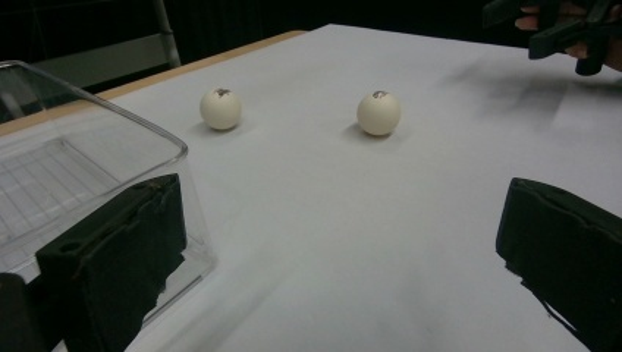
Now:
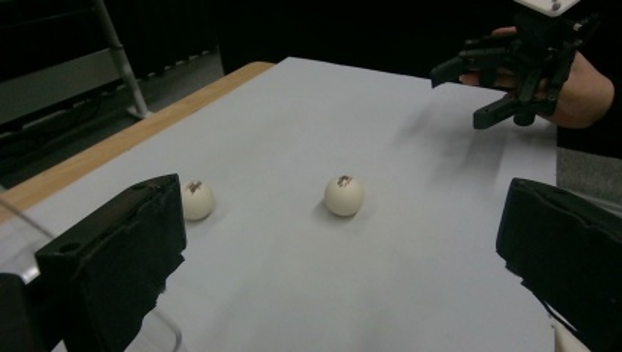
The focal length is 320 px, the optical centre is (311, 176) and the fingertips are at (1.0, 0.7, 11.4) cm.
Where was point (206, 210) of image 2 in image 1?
[232, 121]
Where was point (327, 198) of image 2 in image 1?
[360, 115]
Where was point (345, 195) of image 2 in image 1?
[379, 111]
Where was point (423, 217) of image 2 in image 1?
[465, 144]
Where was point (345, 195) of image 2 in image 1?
[380, 111]
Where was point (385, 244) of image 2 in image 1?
[420, 162]
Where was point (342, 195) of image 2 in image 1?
[376, 110]
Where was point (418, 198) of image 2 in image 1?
[461, 129]
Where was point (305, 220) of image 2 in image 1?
[334, 138]
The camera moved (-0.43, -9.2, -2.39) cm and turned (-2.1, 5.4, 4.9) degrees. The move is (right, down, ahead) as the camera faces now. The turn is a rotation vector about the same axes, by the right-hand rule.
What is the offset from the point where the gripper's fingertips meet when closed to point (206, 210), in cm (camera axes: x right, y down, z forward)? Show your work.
Match in image 1: (232, 121)
Lens distortion: small
Without the rotation = (232, 121) rotated by (2.1, -5.4, -4.9) degrees = (193, 116)
Shift in y = 116 − 210 = -94 px
Pixels from centre = 116 − 176 = -60 px
Depth = (focal length × move down − pixels from centre × move ahead) ÷ shift = (320 × (-9.2) − (-60) × (-2.39)) ÷ (-94) = (-2944 − 143.4) ÷ (-94) = -3087.4 ÷ (-94) = 32.8 cm
Right of the camera = (x − centre x) × depth ÷ focal length = (206 − 311) × 32.8 ÷ 320 = -10.8 cm
Down from the camera = (y − centre y) × depth ÷ focal length = (210 − 176) × 32.8 ÷ 320 = 3.5 cm
Offset = (right, down, depth) − fingertips = (-10.8, 3.5, 32.8) − (1.0, 0.7, 11.4) = (-11.8, 2.8, 21.4) cm
Is that point where the fingertips would close? no
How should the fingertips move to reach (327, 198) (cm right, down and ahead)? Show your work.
Match in image 1: (360, 115)
Lens distortion: small
Without the rotation = (360, 115) rotated by (2.1, -5.4, -4.9) degrees = (324, 101)
Shift in y = 101 − 198 = -97 px
Pixels from centre = 101 − 176 = -75 px
Depth = (focal length × move down − pixels from centre × move ahead) ÷ shift = (320 × (-9.2) − (-75) × (-2.39)) ÷ (-97) = (-2944 − 179.25) ÷ (-97) = -3123.25 ÷ (-97) = 32.2 cm
Right of the camera = (x − centre x) × depth ÷ focal length = (327 − 311) × 32.2 ÷ 320 = 1.6 cm
Down from the camera = (y − centre y) × depth ÷ focal length = (198 − 176) × 32.2 ÷ 320 = 2.2 cm
Offset = (right, down, depth) − fingertips = (1.6, 2.2, 32.2) − (1.0, 0.7, 11.4) = (0.6, 1.5, 20.8) cm
Is that point where the fingertips would close? no
